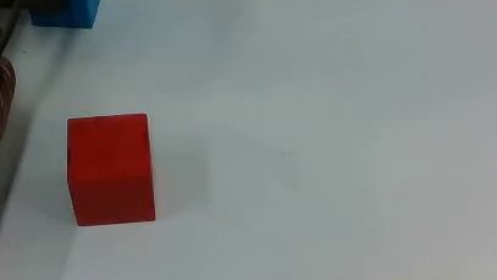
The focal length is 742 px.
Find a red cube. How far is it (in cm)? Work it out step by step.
Position in the image: (110, 168)
Edge pixels: (106, 117), (113, 222)
Apparent size = sqrt((113 - 106)^2 + (222 - 117)^2) = 105 px
Physical size: about 6.6 cm
Distance = focal length * physical size / apparent size = 742 * 6.6 / 105 = 46.6 cm
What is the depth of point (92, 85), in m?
0.55
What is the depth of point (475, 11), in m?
0.58
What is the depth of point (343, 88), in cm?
53.1
